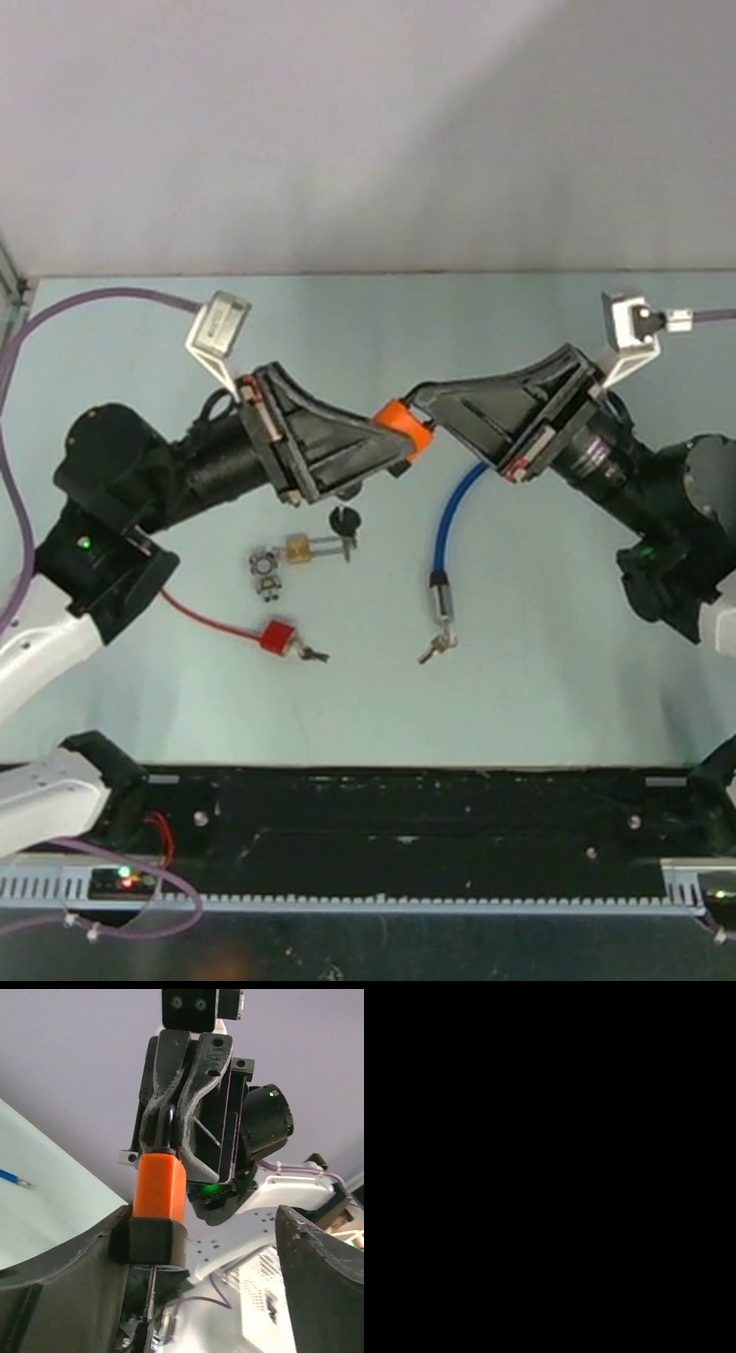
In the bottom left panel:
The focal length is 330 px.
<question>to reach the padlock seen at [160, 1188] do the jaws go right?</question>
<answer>no</answer>
